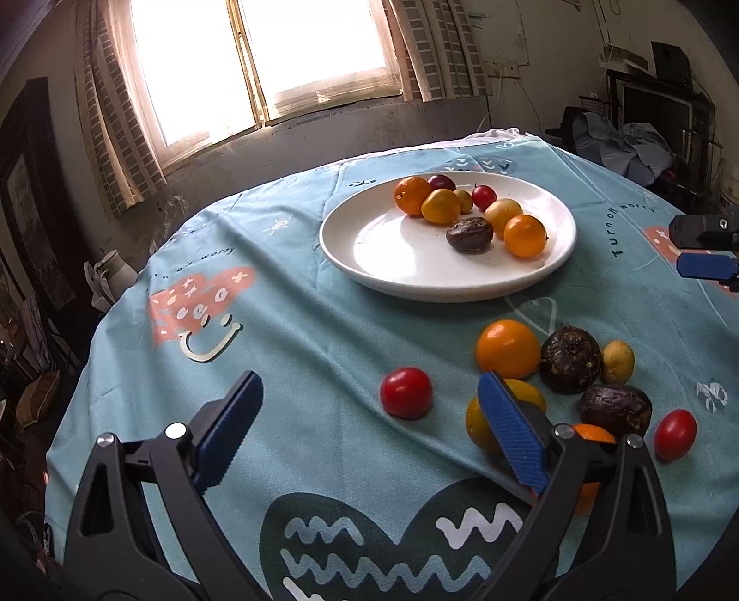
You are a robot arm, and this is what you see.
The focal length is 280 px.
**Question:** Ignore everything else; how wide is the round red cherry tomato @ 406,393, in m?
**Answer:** 0.03 m.

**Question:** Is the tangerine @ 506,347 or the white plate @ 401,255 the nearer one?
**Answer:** The tangerine.

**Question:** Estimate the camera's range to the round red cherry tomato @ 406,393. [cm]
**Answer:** 14 cm.

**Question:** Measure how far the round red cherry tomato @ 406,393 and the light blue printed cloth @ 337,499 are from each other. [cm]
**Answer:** 7 cm.

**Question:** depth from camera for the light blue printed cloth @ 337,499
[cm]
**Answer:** 12 cm.

